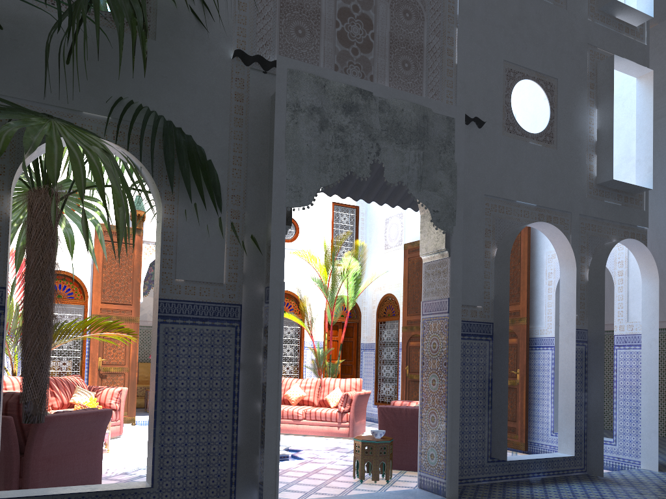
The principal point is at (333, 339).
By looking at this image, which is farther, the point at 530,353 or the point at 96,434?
the point at 530,353

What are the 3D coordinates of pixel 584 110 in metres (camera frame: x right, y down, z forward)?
(1.96, -1.78, 4.44)

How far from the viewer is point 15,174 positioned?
8.32ft

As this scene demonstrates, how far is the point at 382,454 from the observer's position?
4.21 meters

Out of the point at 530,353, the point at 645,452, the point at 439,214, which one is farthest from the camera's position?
the point at 530,353

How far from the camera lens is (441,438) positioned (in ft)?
11.3

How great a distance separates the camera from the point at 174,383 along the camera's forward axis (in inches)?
117

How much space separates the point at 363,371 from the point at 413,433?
13.9ft

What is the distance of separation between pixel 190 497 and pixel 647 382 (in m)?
3.73

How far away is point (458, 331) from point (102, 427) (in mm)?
2343

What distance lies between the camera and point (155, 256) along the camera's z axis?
115 inches

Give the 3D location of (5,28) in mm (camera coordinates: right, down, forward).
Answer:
(-1517, -1440, 2639)

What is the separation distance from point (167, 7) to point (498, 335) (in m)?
2.80

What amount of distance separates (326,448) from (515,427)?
1.95 meters

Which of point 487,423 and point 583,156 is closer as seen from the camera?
point 487,423

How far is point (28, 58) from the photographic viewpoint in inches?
106

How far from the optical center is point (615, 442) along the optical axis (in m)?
4.95

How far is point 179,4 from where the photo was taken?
3.01m

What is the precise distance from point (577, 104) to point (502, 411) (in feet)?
8.16

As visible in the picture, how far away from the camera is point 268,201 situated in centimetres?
321

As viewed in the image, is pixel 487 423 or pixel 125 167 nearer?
pixel 125 167

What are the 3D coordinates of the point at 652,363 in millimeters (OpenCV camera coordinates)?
(2582, 195, 4612)

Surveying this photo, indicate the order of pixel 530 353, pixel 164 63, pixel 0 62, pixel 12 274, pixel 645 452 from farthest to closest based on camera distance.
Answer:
pixel 12 274 → pixel 530 353 → pixel 645 452 → pixel 164 63 → pixel 0 62
